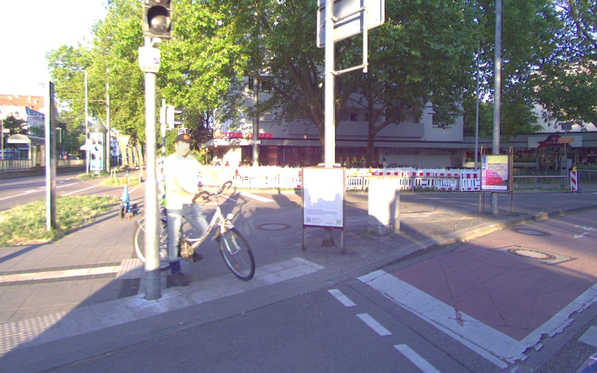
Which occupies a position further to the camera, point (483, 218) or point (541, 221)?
point (541, 221)

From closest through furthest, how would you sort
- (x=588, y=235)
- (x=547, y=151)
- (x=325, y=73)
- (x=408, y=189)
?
(x=325, y=73) → (x=588, y=235) → (x=408, y=189) → (x=547, y=151)

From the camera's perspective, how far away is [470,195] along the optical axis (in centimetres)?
1866

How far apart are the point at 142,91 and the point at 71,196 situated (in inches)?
1270

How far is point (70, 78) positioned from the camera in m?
52.8

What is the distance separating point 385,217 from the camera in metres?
7.08

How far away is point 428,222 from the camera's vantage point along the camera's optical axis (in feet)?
27.8

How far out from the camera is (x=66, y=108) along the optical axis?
184 ft

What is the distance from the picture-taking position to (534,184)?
25407 mm

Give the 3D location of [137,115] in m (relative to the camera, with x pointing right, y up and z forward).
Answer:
(-16.99, 7.24, 40.91)

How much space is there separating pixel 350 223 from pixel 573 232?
4787 mm

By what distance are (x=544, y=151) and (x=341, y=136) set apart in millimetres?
24706

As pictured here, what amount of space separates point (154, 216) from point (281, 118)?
28778mm

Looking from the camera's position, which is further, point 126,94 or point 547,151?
point 547,151

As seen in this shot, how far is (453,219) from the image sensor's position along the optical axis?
8853 mm

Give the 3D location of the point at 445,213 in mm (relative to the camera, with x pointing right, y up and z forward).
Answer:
(3547, -619, 9761)

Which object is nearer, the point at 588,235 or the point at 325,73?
the point at 325,73

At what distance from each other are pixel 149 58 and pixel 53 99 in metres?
4.93

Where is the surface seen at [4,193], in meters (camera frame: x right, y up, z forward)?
(-12.95, -0.29, 17.05)

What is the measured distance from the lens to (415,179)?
2082 cm

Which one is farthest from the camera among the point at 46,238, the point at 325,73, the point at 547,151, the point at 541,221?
the point at 547,151

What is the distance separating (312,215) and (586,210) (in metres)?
10.7

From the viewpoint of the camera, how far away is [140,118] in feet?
133
